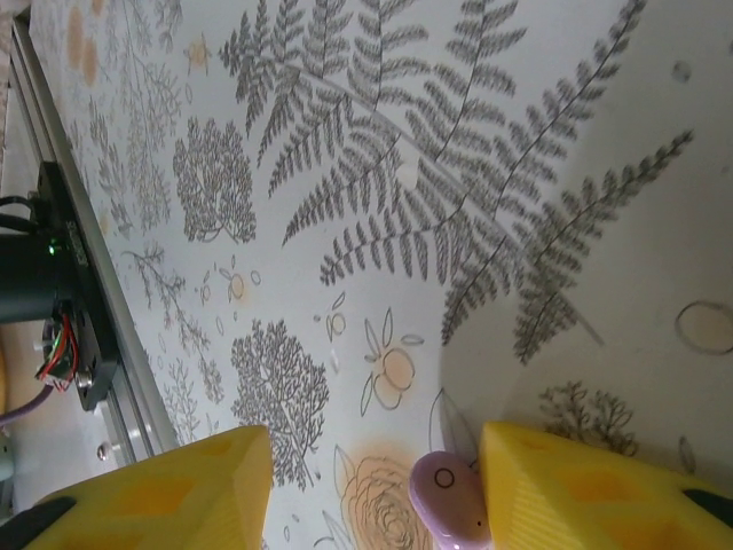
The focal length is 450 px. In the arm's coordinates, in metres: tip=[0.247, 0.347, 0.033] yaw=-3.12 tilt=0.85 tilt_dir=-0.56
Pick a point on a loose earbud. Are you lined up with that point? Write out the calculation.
Loose earbud: at (447, 507)
Spot straight below the gripper: (434, 419)
Error right in the image: about 0.010 m
Error up in the image: about -0.014 m
Image right, in the arm's axes = (cos(yaw), sin(yaw)) = (cos(-3.12), sin(-3.12)) = (-1.000, -0.022)
Image up, in the arm's axes = (-sin(yaw), cos(yaw)) = (0.022, -1.000)
Move = error right * image right + error up * image up = 0.010 * (-1.000, -0.022) + (-0.014) * (0.022, -1.000) = (-0.010, 0.014) m
New position = tip + move = (0.247, 0.347) + (-0.010, 0.014) = (0.237, 0.361) m
Length of the move = sqrt((-0.010)^2 + 0.014^2) = 0.017 m
Lined up (within 0.02 m)? 0.017 < 0.02, so yes
